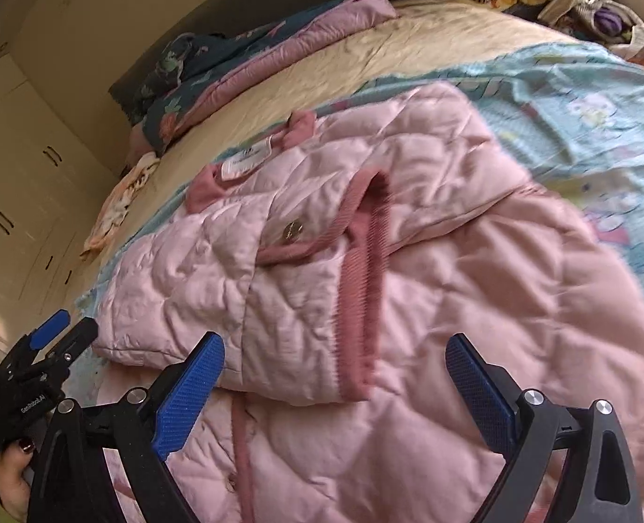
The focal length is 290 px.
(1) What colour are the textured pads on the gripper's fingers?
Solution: Blue
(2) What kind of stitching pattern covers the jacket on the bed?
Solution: It has a quilted diamond-like stitching pattern.
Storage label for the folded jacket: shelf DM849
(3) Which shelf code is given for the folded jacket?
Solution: DM849
(4) For my depth test, please say which of the spot @ 292,231 and the surface at 477,254 is the farther object.
Solution: the spot @ 292,231
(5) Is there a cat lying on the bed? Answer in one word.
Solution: No
(6) Estimate, in the real 3D scene, the distance from the surface at 377,261 to the spot @ 292,231. Measure in cm.
Solution: 5.7 centimetres
